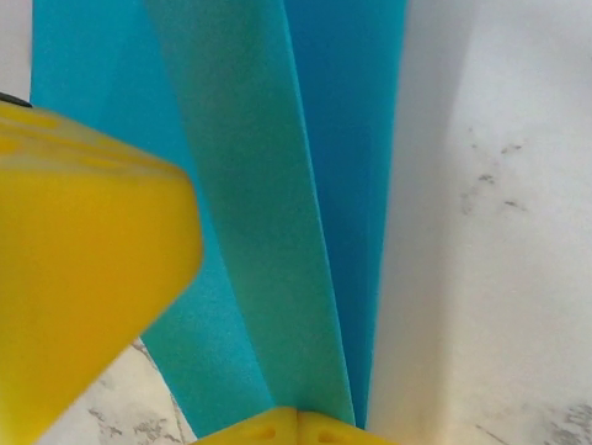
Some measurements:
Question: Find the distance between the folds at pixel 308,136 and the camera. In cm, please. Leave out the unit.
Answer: 8.6

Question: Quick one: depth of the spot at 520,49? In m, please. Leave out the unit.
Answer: 0.071

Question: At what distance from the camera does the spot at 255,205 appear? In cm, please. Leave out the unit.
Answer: 9.4

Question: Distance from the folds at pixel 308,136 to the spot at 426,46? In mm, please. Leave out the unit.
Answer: 24

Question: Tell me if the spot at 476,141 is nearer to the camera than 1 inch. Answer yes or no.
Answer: No.

